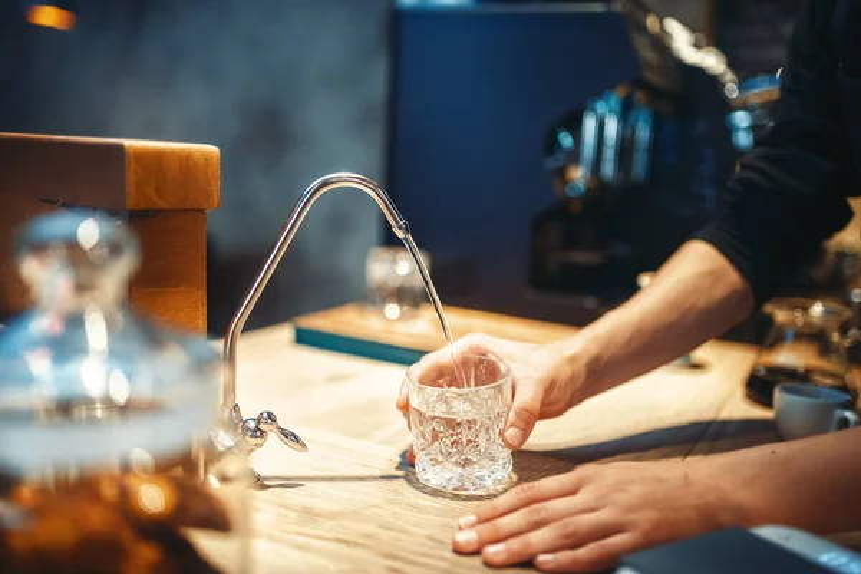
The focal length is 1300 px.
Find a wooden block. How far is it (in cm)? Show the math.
Position in the image: (411, 332)
Opposite edges: (296, 332), (574, 329)
Size in the image = sqrt((574 - 296)**2 + (332 - 329)**2) = 278 px
Real size ~ 33.1 cm
Depth = focal length * real size / size in the image = 1300 * 33.1 / 278 = 154.8 cm
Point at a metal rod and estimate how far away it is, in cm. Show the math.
Position in the image: (273, 263)
Opposite edges: (221, 403), (359, 177)
Size in the image = sqrt((359 - 221)**2 + (403 - 177)**2) = 265 px
Real size ~ 21.9 cm
Depth = focal length * real size / size in the image = 1300 * 21.9 / 265 = 107.4 cm
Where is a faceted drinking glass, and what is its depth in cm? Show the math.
Position in the image: (461, 425)
Opposite edges: (459, 356), (464, 492)
Size in the image = sqrt((464 - 459)**2 + (492 - 356)**2) = 136 px
Real size ~ 11.4 cm
Depth = focal length * real size / size in the image = 1300 * 11.4 / 136 = 109.0 cm
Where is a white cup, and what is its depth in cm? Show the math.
Position in the image: (811, 411)
Opposite edges: (775, 409), (857, 415)
Size in the image = sqrt((857 - 775)**2 + (415 - 409)**2) = 82 px
Real size ~ 7.7 cm
Depth = focal length * real size / size in the image = 1300 * 7.7 / 82 = 122.1 cm
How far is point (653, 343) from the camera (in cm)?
126.9
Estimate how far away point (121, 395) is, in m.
0.88
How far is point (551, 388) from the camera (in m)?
1.19
